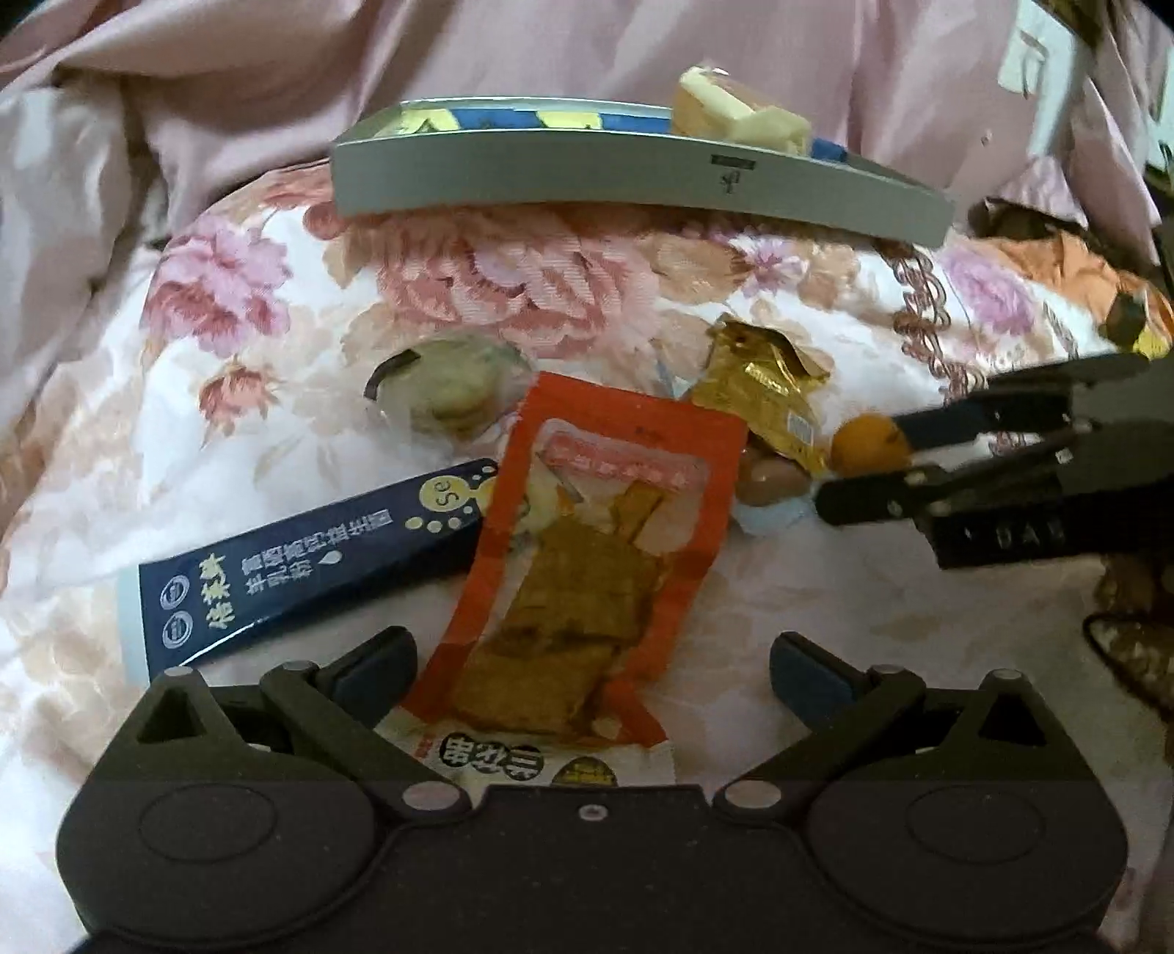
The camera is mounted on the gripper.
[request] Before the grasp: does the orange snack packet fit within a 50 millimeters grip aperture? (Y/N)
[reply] N
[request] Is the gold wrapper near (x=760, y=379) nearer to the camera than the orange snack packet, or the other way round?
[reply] the orange snack packet
